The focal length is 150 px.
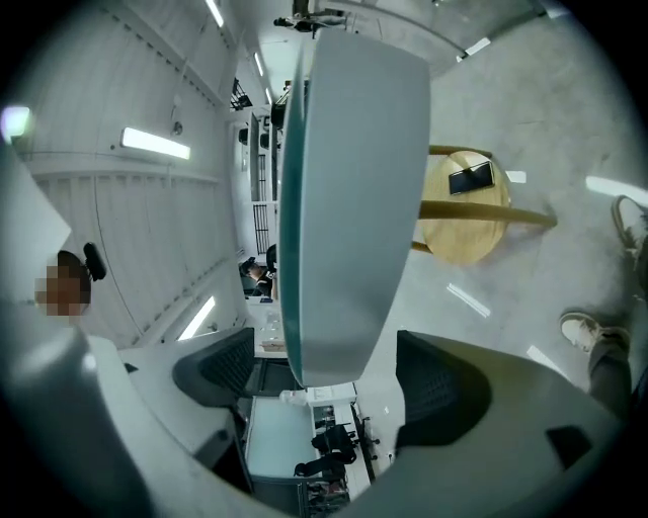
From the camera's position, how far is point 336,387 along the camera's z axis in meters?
2.161

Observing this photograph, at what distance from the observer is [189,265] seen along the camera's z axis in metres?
2.238

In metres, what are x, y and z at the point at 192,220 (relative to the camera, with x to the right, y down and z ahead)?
(-2.412, -0.687, 2.287)

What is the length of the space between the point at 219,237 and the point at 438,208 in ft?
13.341

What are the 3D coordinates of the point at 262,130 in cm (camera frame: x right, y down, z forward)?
(-125.2, -263.2, 250.3)

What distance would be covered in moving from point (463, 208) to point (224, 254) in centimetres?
427.6

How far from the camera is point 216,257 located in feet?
10.240

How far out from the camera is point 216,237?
3108 mm

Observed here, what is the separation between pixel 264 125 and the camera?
236.9 cm

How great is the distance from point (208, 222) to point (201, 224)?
210 mm

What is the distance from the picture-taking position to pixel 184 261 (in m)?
2.101

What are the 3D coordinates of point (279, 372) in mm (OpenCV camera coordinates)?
(-1000, 2673, 2970)

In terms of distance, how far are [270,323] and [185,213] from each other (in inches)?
117.57

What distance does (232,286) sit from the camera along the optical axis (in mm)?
3770

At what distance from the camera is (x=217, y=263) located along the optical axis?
10.353ft

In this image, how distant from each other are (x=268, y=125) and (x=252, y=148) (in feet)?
1.830

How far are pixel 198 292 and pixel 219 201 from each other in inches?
83.84

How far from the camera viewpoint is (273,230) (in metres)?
8.367
